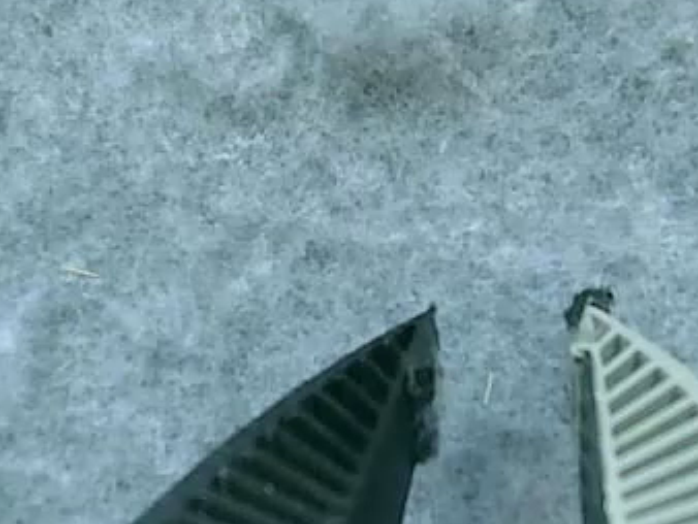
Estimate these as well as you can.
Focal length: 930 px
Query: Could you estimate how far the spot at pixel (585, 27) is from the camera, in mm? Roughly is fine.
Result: 129 mm.
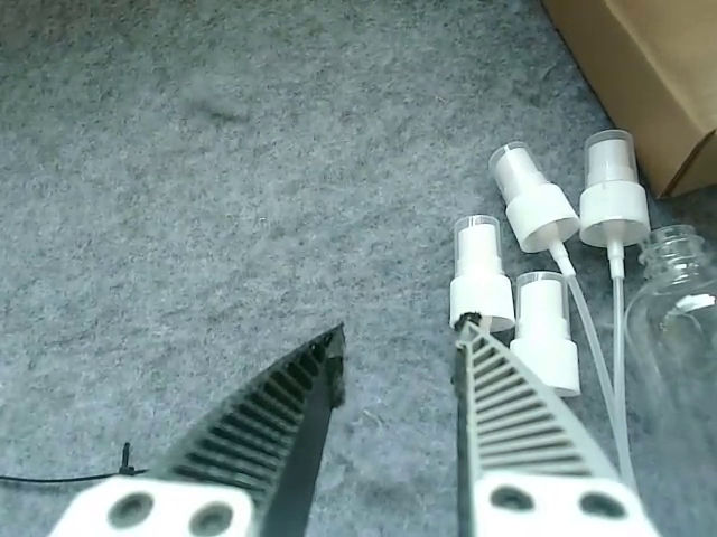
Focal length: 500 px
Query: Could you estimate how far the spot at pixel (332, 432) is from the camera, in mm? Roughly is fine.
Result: 191 mm.
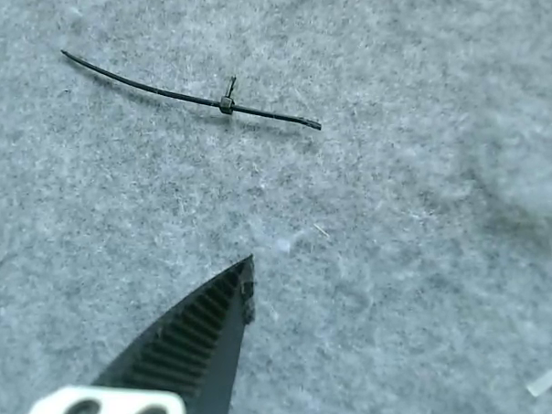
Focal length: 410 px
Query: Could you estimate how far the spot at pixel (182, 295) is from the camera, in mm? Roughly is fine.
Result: 145 mm.
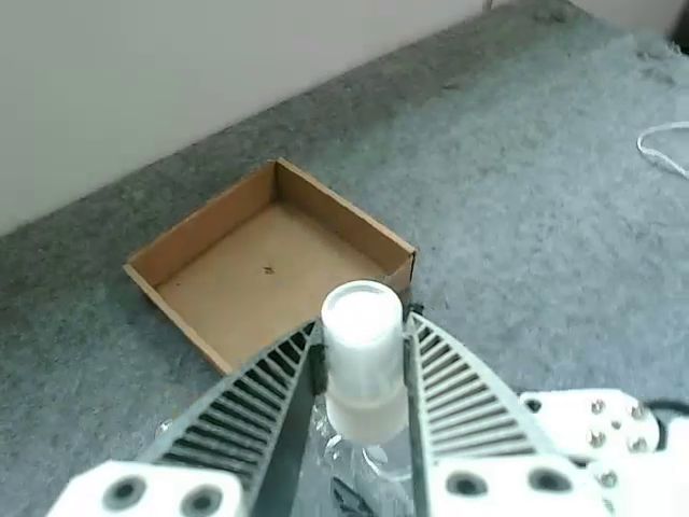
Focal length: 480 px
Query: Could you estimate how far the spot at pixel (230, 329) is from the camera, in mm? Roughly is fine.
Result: 380 mm.
